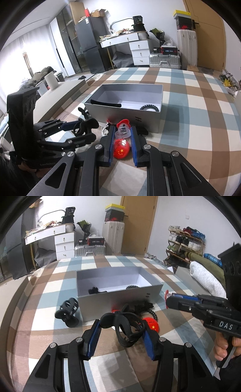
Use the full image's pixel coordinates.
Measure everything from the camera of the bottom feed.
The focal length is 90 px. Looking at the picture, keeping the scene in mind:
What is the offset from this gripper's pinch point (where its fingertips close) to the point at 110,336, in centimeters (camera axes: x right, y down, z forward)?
(-1.7, 3.3, 2.6)

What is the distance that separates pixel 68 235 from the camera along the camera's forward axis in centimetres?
102.5

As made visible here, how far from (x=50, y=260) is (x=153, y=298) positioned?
177.2 centimetres

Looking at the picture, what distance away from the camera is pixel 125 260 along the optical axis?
46.3 centimetres

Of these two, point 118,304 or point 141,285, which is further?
point 141,285

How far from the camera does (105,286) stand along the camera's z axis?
10.00 inches

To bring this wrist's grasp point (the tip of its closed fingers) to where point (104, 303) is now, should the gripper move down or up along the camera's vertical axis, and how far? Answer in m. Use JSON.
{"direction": "up", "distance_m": 0.028}

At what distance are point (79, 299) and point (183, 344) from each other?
0.23 meters

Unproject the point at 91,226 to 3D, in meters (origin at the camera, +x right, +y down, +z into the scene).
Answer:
(-0.573, -1.432, 1.341)

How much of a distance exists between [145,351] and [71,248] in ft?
5.43

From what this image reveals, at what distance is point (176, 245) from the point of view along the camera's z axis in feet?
3.99

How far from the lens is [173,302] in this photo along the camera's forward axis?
0.393 ft

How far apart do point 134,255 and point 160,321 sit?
7.093 feet

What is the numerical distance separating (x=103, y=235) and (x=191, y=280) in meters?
1.65

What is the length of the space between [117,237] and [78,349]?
164.8 cm

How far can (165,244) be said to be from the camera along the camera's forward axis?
158.1 centimetres

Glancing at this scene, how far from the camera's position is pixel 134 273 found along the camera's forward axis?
0.26 metres

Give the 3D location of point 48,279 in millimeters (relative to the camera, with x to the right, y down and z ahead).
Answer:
(-263, -69, 256)

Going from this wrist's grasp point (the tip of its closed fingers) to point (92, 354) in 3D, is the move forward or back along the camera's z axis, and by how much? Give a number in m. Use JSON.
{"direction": "back", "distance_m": 0.059}

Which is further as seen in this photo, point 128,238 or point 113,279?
point 128,238

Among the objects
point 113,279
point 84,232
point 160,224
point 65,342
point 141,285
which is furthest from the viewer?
point 160,224

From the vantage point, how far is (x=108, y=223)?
1.11m

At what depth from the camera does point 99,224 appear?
1.36 metres

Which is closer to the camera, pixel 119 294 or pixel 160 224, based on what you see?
pixel 119 294

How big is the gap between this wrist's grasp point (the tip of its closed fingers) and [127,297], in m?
0.06

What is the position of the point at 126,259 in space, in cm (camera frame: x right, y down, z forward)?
(3.3, -22.0, 48.3)

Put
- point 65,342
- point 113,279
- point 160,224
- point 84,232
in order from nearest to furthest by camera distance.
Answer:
1. point 65,342
2. point 113,279
3. point 84,232
4. point 160,224
